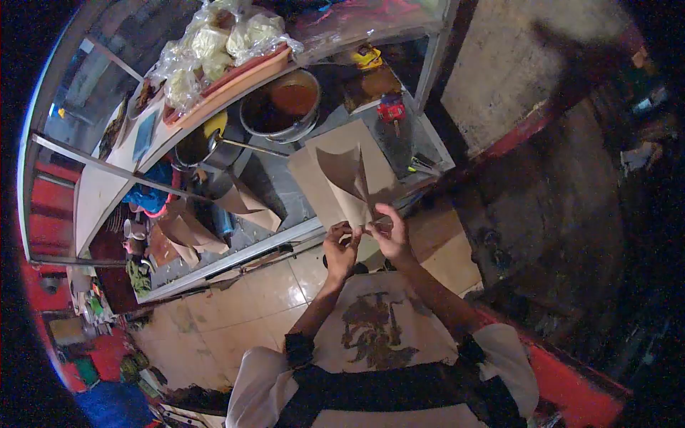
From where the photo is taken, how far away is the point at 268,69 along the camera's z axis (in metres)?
0.28

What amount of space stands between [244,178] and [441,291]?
0.63 metres

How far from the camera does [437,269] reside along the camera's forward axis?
4.743 feet

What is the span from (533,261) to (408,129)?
1.44 meters

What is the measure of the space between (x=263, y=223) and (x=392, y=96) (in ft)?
1.81

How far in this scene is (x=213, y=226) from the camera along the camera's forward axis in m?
0.60

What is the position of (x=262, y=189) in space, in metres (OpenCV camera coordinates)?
(-0.266, -0.052, 0.615)

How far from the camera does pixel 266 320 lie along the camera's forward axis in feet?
4.91

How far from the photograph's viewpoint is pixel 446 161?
0.60 meters

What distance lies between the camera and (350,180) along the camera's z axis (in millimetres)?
445

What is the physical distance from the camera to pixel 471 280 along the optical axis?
1465mm

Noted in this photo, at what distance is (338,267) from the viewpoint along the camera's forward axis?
0.42 metres

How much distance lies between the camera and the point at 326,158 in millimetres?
441

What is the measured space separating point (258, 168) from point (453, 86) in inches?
26.71

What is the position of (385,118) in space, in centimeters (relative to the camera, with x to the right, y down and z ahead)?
(10.2, -26.9, 63.1)

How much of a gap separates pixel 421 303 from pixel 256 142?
2.166 ft

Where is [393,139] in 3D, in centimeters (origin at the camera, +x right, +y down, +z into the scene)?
(12.2, -19.7, 61.6)
